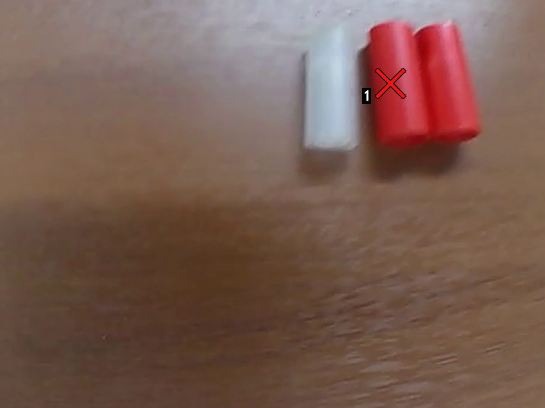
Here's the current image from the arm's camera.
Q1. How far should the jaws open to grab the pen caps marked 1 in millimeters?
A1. 17 millimetres.

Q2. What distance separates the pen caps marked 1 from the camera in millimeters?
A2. 150 millimetres.

